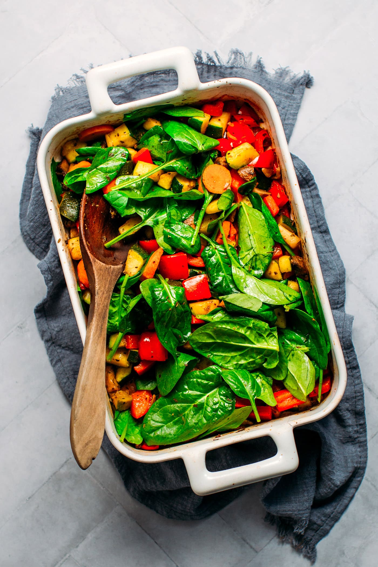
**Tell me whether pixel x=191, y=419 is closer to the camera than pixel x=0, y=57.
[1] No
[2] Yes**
[2] Yes

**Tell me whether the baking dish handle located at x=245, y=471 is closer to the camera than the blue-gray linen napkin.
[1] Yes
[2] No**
[1] Yes

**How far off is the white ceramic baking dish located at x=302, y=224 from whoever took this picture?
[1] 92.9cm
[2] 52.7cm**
[2] 52.7cm

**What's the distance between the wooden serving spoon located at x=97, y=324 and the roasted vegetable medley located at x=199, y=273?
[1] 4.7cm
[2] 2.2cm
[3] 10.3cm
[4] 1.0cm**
[3] 10.3cm

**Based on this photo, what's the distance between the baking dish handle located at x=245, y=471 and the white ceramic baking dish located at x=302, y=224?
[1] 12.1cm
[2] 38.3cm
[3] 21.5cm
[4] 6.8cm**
[3] 21.5cm

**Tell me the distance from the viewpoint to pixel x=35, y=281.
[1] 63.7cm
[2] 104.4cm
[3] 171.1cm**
[1] 63.7cm

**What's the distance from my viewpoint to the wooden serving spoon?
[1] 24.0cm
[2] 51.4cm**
[2] 51.4cm

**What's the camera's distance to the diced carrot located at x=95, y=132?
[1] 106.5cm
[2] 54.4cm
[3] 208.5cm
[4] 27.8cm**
[2] 54.4cm

